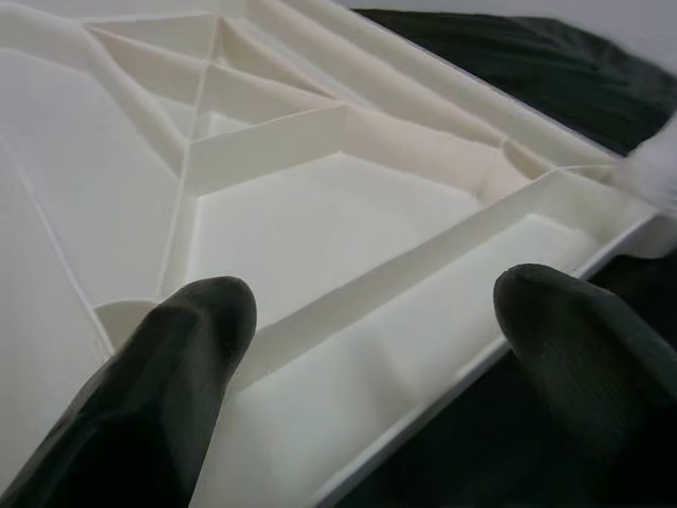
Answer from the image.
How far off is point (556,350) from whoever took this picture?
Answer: 8.1 cm.
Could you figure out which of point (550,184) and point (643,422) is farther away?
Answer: Point (550,184).
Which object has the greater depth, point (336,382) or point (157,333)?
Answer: Point (336,382).
